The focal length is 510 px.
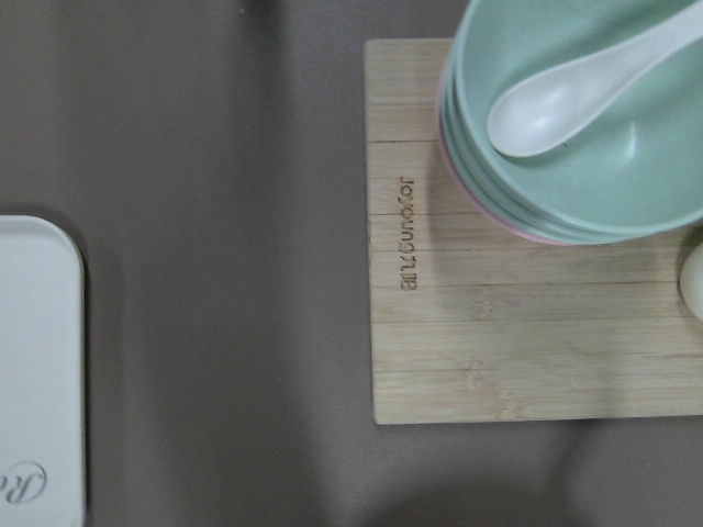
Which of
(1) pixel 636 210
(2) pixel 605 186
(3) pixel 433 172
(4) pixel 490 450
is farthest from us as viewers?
(4) pixel 490 450

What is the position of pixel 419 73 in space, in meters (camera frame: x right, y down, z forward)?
(0.040, -0.114, 0.307)

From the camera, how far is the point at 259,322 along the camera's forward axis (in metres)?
0.327

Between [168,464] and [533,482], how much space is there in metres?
0.238

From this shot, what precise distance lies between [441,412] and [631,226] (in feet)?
0.552

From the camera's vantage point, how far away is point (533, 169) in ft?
0.818

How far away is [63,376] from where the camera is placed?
327 mm

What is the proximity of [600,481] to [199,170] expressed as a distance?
0.329 meters

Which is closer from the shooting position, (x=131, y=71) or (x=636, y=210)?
(x=636, y=210)

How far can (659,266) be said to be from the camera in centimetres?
31.4

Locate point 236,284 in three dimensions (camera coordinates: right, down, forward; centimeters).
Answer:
(-7.5, 1.5, 32.7)

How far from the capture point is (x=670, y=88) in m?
0.238

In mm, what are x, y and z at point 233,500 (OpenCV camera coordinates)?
(-78, 156, 332)

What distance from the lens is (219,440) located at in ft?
1.083

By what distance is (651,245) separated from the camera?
313 mm

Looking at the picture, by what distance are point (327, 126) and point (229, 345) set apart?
15.4cm

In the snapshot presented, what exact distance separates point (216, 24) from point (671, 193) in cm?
27.3

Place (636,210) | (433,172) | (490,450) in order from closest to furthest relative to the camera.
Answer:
(636,210), (433,172), (490,450)

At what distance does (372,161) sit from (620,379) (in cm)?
20.5

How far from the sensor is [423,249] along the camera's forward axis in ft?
1.022

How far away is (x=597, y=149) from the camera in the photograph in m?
0.250

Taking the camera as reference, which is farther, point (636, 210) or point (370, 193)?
point (370, 193)

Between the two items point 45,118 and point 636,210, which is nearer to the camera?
point 636,210
